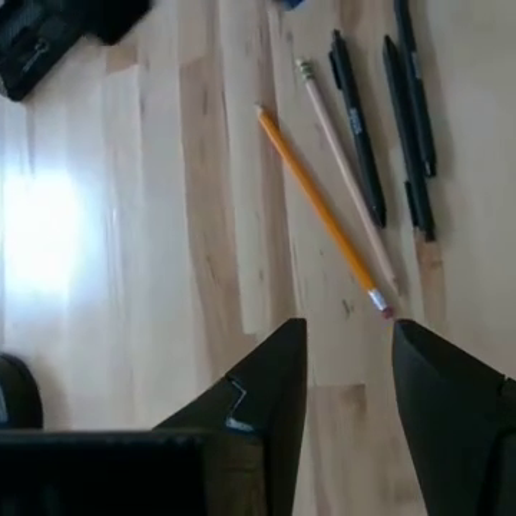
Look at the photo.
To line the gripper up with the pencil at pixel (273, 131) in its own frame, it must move three centimetres up.
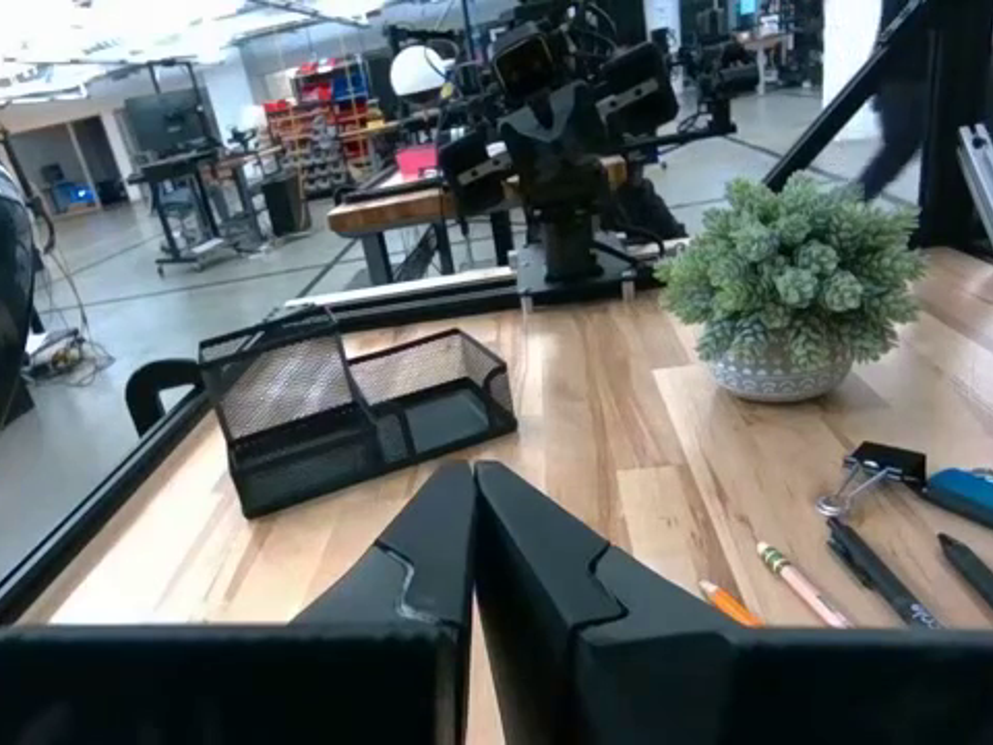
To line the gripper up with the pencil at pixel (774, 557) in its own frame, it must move fourteen centimetres down.
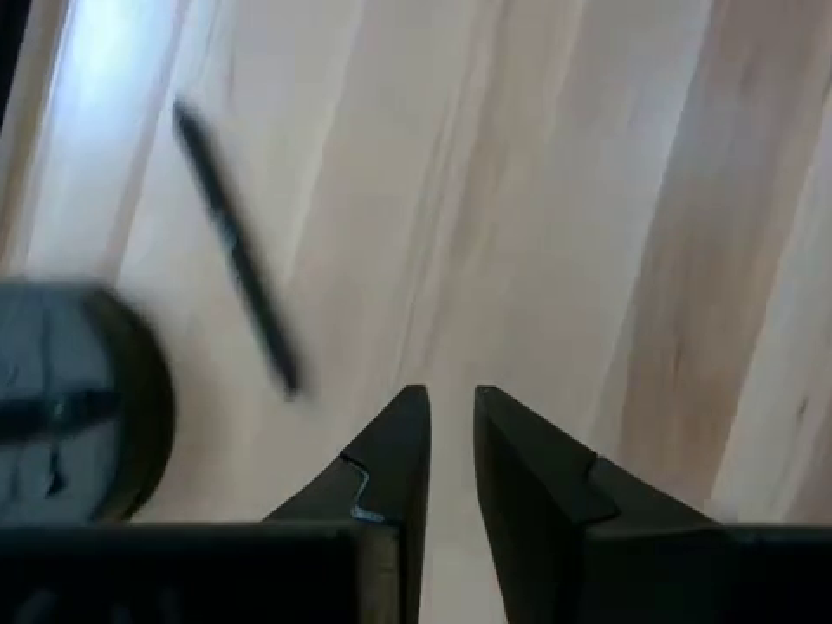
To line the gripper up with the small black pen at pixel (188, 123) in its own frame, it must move five centimetres up.
